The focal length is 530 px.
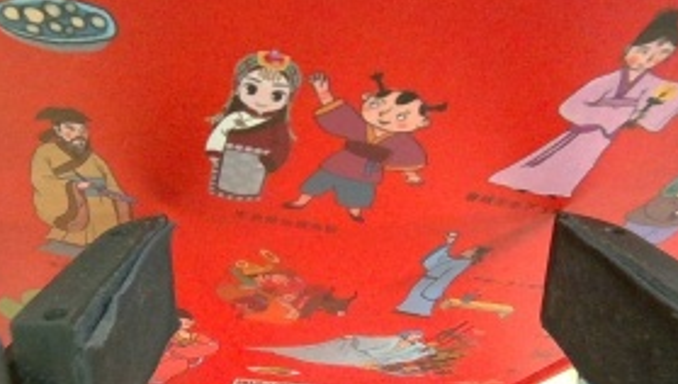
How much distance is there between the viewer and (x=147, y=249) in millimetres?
79

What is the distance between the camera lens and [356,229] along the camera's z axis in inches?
3.84

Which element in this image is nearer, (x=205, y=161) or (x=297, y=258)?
(x=205, y=161)

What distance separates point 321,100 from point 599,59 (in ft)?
0.14

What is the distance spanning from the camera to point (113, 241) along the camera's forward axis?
0.08 meters

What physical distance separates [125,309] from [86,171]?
0.02m

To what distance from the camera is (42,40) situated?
0.203 ft

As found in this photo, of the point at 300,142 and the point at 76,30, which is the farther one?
the point at 300,142

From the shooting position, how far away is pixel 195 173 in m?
0.08

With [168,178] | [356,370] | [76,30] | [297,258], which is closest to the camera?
[76,30]

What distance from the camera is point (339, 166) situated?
10.0 centimetres

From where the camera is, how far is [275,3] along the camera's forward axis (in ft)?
0.24

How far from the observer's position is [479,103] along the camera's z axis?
0.09 metres

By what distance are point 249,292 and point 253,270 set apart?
1.3 cm

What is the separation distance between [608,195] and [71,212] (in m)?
0.09

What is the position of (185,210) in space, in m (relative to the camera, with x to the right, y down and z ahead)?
(-0.026, 0.003, 0.089)

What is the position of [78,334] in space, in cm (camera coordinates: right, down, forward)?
(-3.1, 1.7, 6.0)

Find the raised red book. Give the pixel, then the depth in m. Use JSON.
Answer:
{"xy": [341, 103], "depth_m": 0.088}
